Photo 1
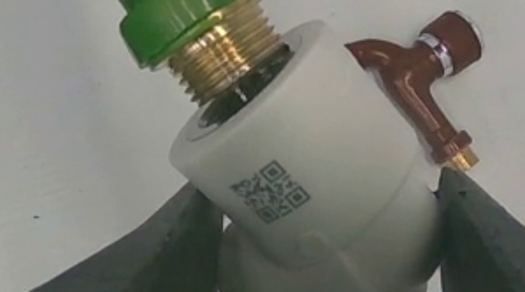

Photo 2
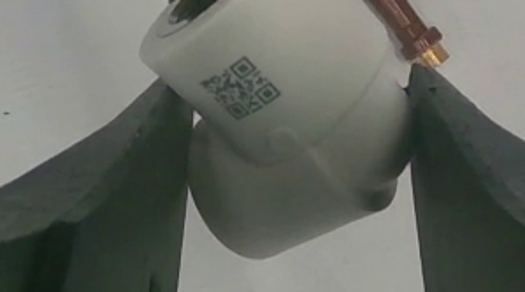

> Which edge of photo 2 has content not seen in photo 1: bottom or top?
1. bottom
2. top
1
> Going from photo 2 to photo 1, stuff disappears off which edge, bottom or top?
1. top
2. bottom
2
